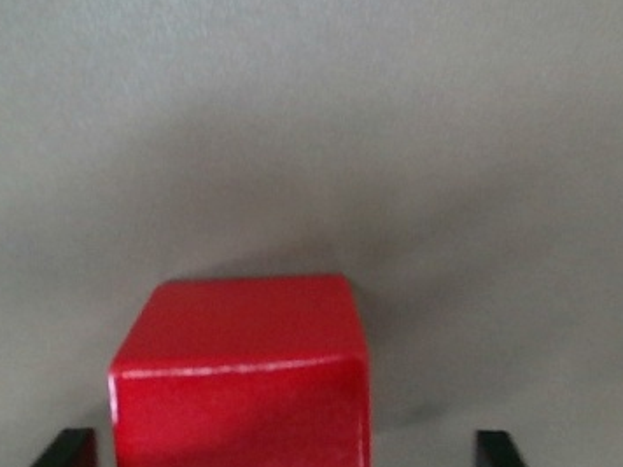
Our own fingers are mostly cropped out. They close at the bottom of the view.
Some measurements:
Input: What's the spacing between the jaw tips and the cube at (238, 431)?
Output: 0.044 metres
